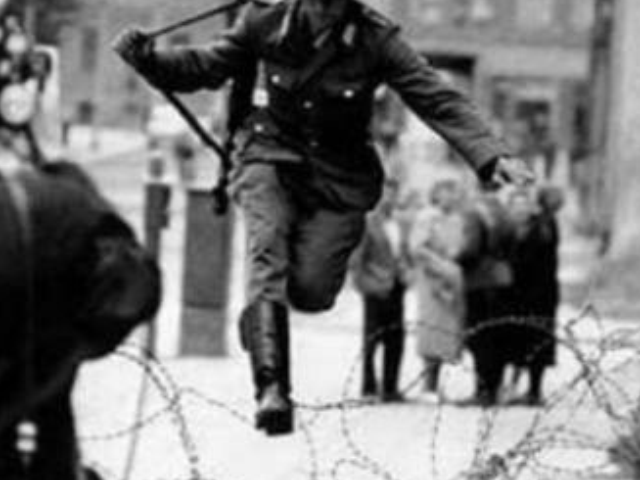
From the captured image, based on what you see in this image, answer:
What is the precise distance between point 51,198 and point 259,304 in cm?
388

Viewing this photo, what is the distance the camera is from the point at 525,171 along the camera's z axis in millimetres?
9632

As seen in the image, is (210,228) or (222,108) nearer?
(222,108)

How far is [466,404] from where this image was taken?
19716mm

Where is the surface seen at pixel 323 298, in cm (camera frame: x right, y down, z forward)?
(1, 17, 988)

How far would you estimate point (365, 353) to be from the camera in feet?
61.4

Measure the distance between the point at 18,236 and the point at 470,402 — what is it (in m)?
14.5

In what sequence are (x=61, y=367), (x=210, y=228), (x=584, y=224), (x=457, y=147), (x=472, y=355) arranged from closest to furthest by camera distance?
(x=61, y=367) → (x=457, y=147) → (x=472, y=355) → (x=210, y=228) → (x=584, y=224)

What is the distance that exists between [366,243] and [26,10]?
5116 cm

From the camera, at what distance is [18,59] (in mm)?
6061

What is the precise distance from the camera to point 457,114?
31.5 feet

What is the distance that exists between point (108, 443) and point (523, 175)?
9.46m

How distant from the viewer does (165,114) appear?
31.7 metres

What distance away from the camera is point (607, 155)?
141 feet

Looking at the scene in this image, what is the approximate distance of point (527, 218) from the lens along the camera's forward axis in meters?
23.5

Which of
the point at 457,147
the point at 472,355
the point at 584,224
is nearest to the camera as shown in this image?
the point at 457,147

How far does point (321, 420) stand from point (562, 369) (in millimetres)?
6723

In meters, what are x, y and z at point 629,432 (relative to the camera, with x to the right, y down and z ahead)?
(1.09, 0.68, 12.00)

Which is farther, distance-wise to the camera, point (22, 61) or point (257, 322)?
point (257, 322)

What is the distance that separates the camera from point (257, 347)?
32.0ft

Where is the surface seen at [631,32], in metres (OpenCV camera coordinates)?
(3.62, -2.41, 39.34)

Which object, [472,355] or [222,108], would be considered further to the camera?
[472,355]

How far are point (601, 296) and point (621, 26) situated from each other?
5.81 meters
